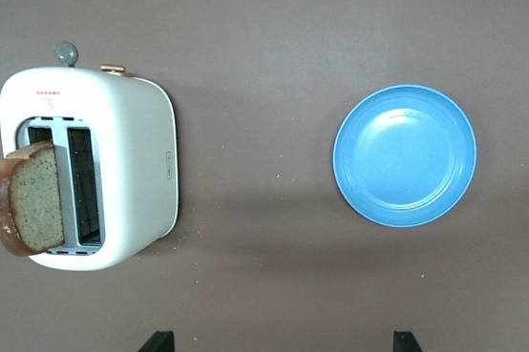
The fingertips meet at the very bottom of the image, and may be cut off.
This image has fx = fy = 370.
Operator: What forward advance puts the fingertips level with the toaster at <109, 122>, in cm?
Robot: 22.8cm
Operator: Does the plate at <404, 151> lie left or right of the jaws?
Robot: Right
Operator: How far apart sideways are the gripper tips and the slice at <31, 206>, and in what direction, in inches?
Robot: 10.3in to the left
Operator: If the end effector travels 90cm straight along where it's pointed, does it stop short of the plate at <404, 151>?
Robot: No
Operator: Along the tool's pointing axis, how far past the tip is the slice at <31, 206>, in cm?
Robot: 19.6cm
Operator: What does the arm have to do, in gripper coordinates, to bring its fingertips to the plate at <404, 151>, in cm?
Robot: 14.6cm to the right, 9.8cm up and 37.5cm forward
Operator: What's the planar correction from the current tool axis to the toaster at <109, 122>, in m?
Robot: 0.197m to the left and 0.122m up
